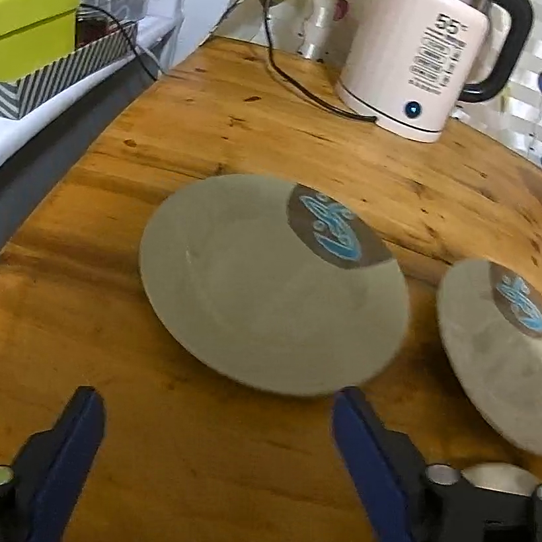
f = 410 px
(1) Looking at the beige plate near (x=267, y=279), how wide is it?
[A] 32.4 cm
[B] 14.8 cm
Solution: [B]
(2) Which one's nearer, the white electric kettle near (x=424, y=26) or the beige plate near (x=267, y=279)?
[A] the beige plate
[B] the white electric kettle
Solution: [A]
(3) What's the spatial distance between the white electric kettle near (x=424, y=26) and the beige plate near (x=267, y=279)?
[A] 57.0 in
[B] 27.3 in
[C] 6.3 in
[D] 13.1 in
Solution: [D]
